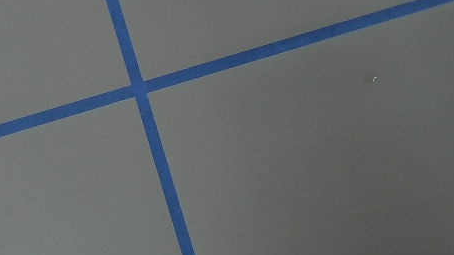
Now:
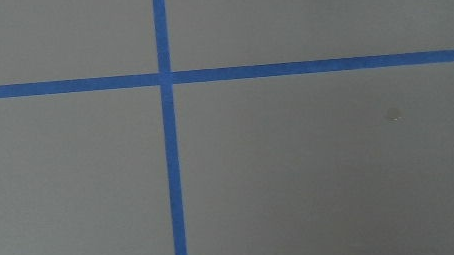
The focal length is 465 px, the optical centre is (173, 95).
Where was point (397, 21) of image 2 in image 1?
out of view
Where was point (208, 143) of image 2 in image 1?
[194, 143]
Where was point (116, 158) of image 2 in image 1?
[107, 176]
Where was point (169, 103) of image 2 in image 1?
[148, 112]
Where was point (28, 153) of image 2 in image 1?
[21, 189]
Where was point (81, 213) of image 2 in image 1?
[85, 236]
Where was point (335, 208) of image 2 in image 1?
[331, 180]
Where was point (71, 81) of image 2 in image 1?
[48, 111]
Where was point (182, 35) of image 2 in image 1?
[146, 43]
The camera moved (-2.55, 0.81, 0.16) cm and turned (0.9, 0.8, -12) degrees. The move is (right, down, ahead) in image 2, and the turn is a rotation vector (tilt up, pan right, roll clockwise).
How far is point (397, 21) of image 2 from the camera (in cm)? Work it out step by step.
Match in image 1: out of view, so can't triangulate
Estimated depth ~ 38.3 cm
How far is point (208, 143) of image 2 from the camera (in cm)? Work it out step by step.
Match in image 1: (194, 143)
Lens distortion: small
Without the rotation = (194, 143) rotated by (-0.9, -0.8, 12) degrees = (176, 153)
Parallax in x = 176 - 208 = -32 px
Pixels from centre = 176 - 173 = 3 px
Depth = (focal length * move right - pixels from centre * move ahead) / parallax = (465 * (-2.55) - 3 * 0.16) / (-32) = (-1185.75 - 0.48) / (-32) = -1186.23 / (-32) = 37.1 cm
